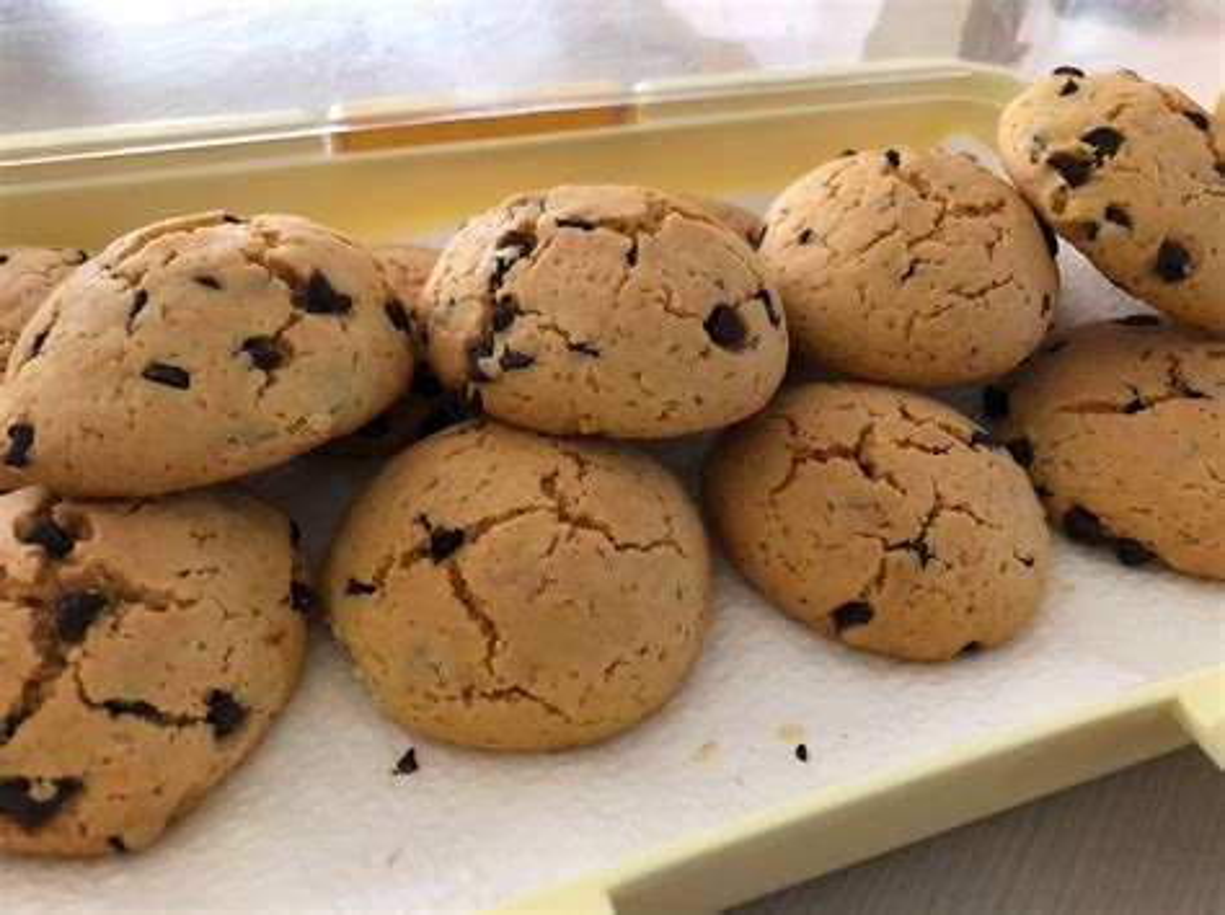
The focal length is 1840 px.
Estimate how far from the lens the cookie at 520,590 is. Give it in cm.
29.8 centimeters.

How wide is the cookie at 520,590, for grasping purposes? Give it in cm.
6.3 centimeters.

